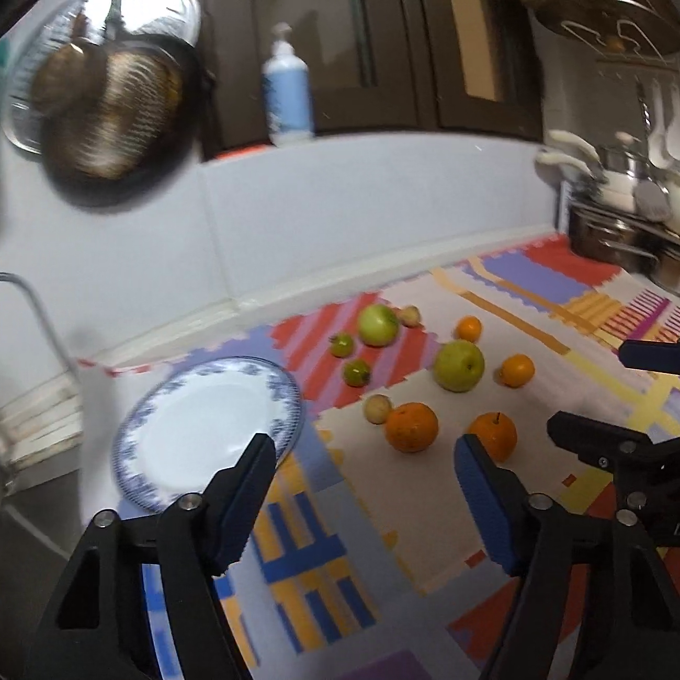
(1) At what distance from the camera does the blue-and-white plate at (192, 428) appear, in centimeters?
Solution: About 29.5 centimeters
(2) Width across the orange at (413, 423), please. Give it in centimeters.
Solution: About 4.3 centimeters
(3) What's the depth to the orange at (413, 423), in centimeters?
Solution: About 24.0 centimeters
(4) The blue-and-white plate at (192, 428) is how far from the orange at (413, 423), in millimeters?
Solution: About 225 millimeters
